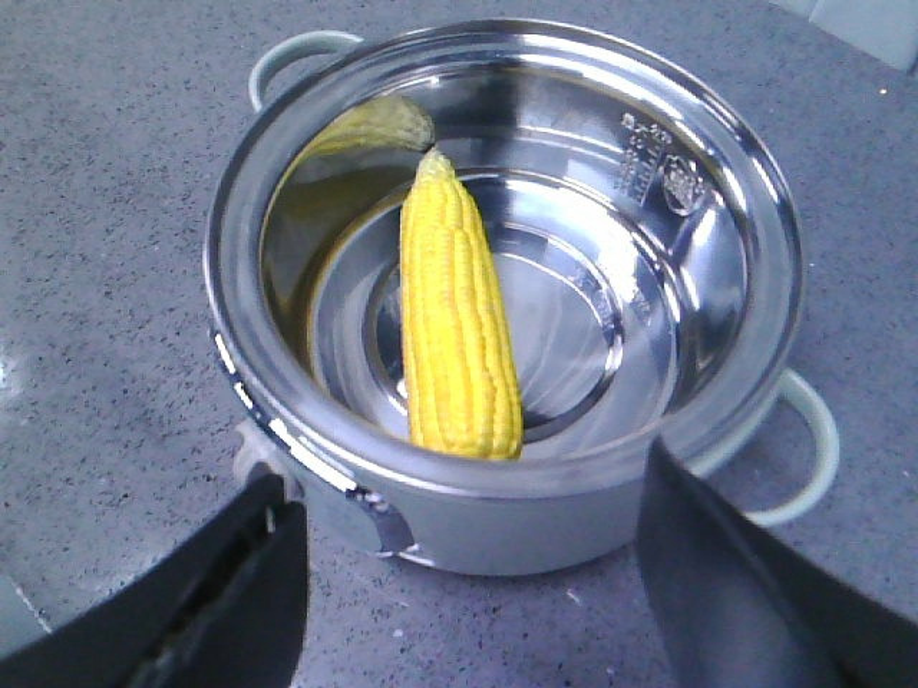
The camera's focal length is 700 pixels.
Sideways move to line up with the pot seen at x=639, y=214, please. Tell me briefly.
I'd say 8.9 cm to the right.
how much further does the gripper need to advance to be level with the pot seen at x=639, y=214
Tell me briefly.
26.1 cm more.
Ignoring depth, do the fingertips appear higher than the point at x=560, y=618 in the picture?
Yes.
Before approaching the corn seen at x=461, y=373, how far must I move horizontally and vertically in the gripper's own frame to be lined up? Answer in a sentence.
The gripper should go 0.2 cm to the left and 5.0 cm down.
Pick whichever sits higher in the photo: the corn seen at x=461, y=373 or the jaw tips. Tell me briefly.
In the photo, the corn seen at x=461, y=373 appears higher than the jaw tips.
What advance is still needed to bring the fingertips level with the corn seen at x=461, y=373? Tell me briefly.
Close to 16.9 cm.
